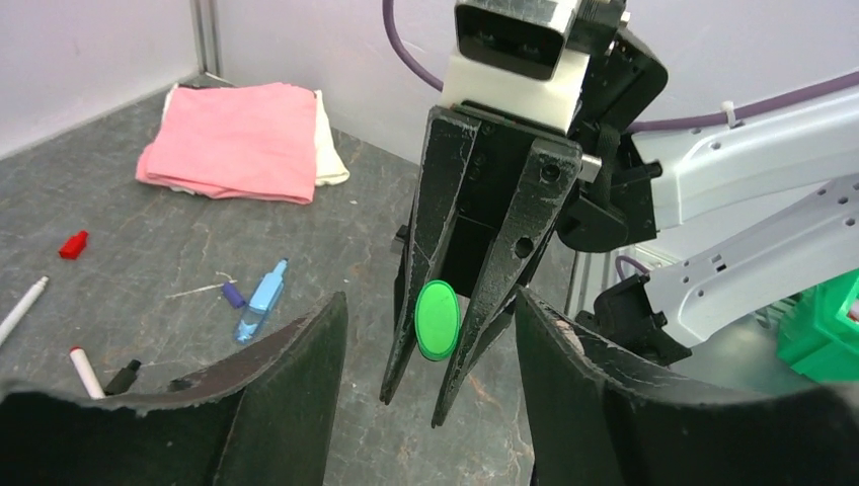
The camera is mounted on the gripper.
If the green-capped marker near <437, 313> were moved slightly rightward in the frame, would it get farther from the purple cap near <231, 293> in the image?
yes
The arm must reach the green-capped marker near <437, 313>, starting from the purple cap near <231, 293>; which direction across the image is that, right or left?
right
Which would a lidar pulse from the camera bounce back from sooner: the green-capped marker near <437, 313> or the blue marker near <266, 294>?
the green-capped marker
